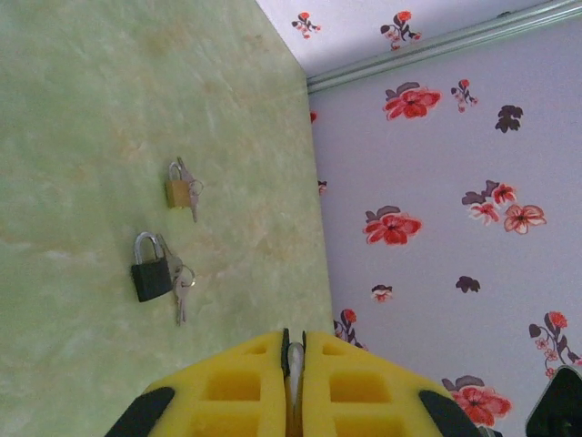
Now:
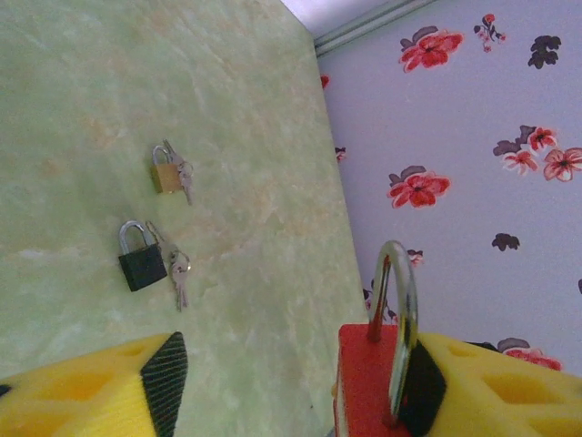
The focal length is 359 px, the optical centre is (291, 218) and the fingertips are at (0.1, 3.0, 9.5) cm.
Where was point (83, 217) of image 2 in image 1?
[103, 224]
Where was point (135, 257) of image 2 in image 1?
[147, 268]
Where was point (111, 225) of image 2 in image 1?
[126, 234]
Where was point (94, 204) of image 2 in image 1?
[113, 212]
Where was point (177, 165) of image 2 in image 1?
[188, 182]
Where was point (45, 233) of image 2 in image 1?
[69, 236]
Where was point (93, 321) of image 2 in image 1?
[102, 328]
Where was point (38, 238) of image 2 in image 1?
[63, 241]
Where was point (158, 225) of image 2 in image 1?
[167, 239]
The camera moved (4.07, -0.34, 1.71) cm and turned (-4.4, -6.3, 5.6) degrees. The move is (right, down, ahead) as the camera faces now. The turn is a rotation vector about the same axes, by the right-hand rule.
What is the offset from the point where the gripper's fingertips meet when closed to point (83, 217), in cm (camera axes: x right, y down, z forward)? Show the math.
Same point in image 1: (103, 224)
Lens distortion: small
Without the rotation = (103, 224) rotated by (4.4, 6.3, -5.6) degrees = (151, 212)
Disparity in x = 151 - 83 = 68 px
Pixels from centre = 151 - 291 = -140 px
Depth = (focal length * move right - pixels from centre * move ahead) / disparity = (359 * 4.07 - (-140) * 1.71) / 68 = (1461.13 - (-239.4)) / 68 = 1700.53 / 68 = 25.0 cm
Right of the camera = (x - centre x) * depth / focal length = (83 - 291) * 25.0 / 359 = -14.5 cm
Down from the camera = (y - centre y) * depth / focal length = (217 - 218) * 25.0 / 359 = -0.1 cm
Offset = (right, down, depth) - fingertips = (-14.5, -0.1, 25.0) - (0.1, 3.0, 9.5) = (-14.6, -3.1, 15.5) cm
Would closing now pinch that exact spot? no
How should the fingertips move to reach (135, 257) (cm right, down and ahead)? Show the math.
Same point in image 1: (147, 268)
Lens distortion: small
Without the rotation = (147, 268) rotated by (4.4, 6.3, -5.6) degrees = (196, 250)
Disparity in x = 196 - 135 = 61 px
Pixels from centre = 196 - 291 = -95 px
Depth = (focal length * move right - pixels from centre * move ahead) / disparity = (359 * 4.07 - (-95) * 1.71) / 61 = (1461.13 - (-162.45)) / 61 = 1623.58 / 61 = 26.6 cm
Right of the camera = (x - centre x) * depth / focal length = (135 - 291) * 26.6 / 359 = -11.6 cm
Down from the camera = (y - centre y) * depth / focal length = (257 - 218) * 26.6 / 359 = 2.9 cm
Offset = (right, down, depth) - fingertips = (-11.6, 2.9, 26.6) - (0.1, 3.0, 9.5) = (-11.7, -0.1, 17.1) cm
Would closing now pinch that exact spot? no
